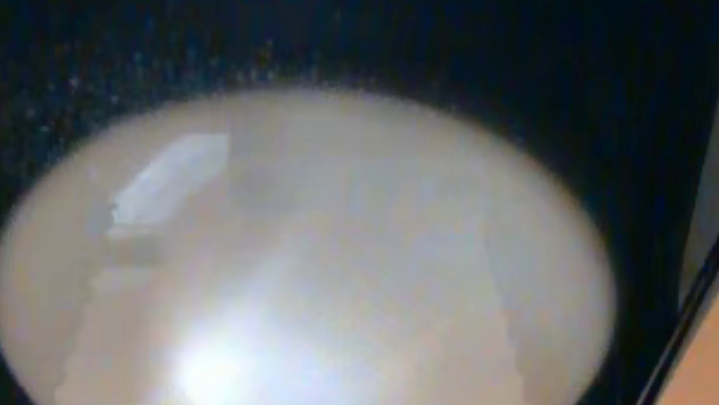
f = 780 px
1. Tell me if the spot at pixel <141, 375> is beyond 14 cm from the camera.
No.
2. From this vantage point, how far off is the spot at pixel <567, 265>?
6.7 cm.
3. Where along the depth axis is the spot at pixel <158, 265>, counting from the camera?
6.4 cm.
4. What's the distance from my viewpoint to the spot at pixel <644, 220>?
6.5 cm.
